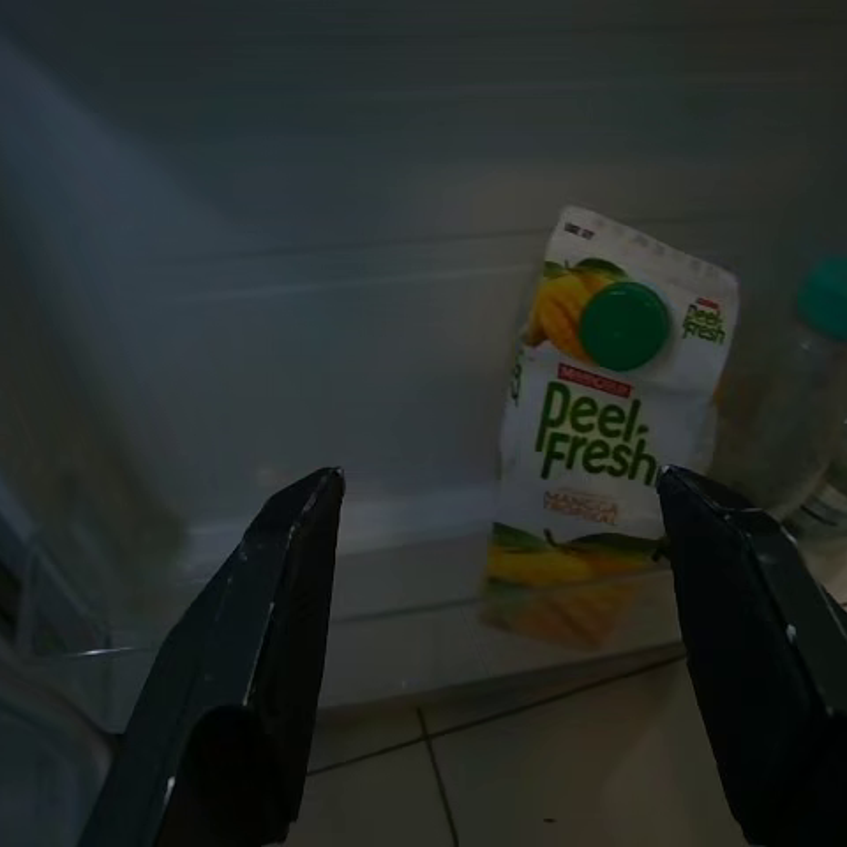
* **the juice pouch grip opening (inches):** 2.7
